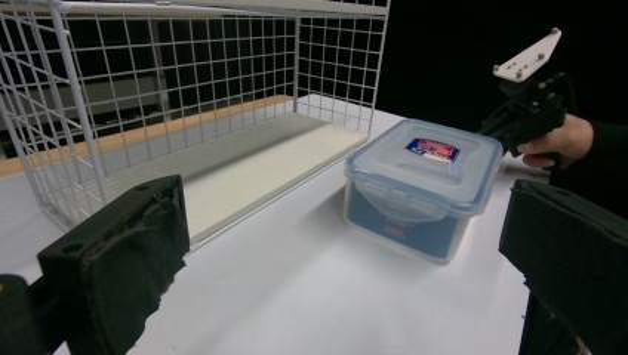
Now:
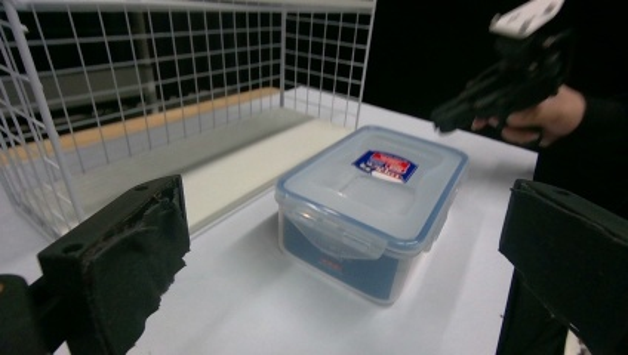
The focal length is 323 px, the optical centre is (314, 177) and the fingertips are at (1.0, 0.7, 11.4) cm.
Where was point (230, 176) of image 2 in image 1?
[248, 178]
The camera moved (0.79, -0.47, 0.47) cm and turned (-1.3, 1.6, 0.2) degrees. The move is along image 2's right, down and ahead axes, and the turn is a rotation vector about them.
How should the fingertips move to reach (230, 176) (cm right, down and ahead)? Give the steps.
Match in image 1: (248, 178)
Lens distortion: small
Without the rotation = (248, 178) rotated by (1.3, -1.6, -0.2) degrees = (239, 171)
Disparity in x = 239 - 230 = 9 px, too small to triangulate
Estimated depth ≈ 36.0 cm
Right of the camera = (x - centre x) × depth / focal length = (230 - 314) × 36.0 / 323 = -9.4 cm
Down from the camera = (y - centre y) × depth / focal length = (176 - 177) × 36.0 / 323 = -0.1 cm
Offset = (right, down, depth) - fingertips = (-9.4, -0.1, 36.0) - (1.0, 0.7, 11.4) = (-10.4, -0.8, 24.6) cm
Would the fingertips close on that exact spot? no
